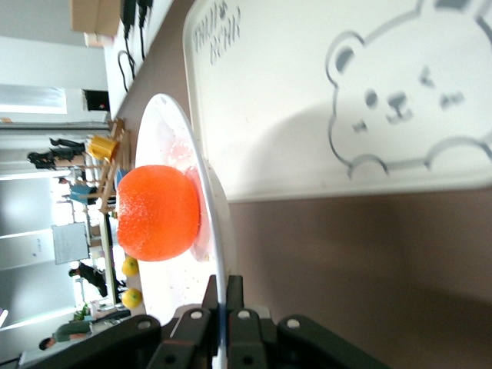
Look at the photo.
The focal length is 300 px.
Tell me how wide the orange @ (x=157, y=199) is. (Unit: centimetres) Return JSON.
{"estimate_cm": 5.4}
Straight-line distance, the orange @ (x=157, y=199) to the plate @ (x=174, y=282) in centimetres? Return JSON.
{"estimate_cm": 10.4}
